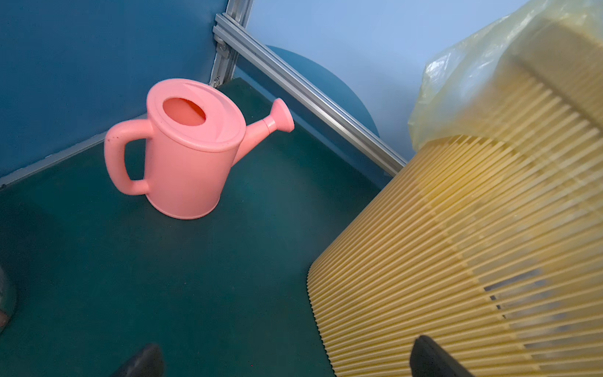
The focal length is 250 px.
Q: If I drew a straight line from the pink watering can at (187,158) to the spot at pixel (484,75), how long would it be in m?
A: My estimate is 0.235 m.
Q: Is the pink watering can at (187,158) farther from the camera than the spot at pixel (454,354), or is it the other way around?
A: The pink watering can at (187,158) is further.
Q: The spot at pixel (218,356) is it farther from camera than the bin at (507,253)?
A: Yes
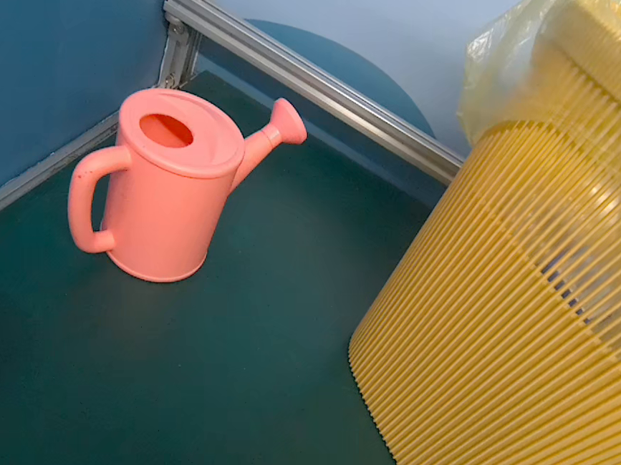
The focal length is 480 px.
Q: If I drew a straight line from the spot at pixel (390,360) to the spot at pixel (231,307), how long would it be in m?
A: My estimate is 0.140 m.
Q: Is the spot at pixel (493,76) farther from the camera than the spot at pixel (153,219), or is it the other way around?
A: The spot at pixel (153,219) is further.
